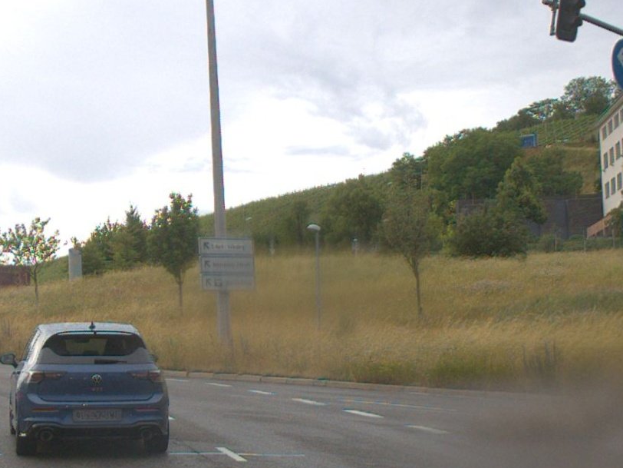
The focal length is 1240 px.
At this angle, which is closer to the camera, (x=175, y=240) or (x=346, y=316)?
(x=346, y=316)

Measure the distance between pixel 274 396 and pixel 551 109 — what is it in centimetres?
1176

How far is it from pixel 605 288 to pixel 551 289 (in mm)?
5435

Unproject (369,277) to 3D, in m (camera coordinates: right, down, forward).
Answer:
(2.88, 2.10, 62.98)

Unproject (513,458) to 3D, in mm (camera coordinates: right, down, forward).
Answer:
(2208, 2341, 13767)

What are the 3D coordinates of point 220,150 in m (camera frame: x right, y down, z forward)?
(-2.70, -2.39, 37.06)

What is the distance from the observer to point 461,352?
97.5 ft

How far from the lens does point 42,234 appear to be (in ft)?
213

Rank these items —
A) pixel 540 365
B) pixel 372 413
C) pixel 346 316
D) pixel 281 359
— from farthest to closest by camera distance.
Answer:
pixel 346 316 > pixel 281 359 > pixel 540 365 > pixel 372 413

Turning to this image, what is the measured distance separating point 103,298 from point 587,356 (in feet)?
145

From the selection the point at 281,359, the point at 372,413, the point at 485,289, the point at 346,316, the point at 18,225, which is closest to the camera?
the point at 372,413

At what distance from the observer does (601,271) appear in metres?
56.5

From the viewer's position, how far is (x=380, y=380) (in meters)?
28.6

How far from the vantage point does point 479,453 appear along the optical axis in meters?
14.6

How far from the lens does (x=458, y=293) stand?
53581 mm

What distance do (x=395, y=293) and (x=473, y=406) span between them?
110 feet

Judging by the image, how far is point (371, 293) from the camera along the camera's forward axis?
5668 cm

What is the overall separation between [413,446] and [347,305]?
37519 mm

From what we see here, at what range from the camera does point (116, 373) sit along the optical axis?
13.0 m

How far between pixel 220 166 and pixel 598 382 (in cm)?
1575

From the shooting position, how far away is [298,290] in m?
61.9

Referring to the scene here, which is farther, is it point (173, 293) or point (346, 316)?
point (173, 293)

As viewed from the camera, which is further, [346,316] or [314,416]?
[346,316]
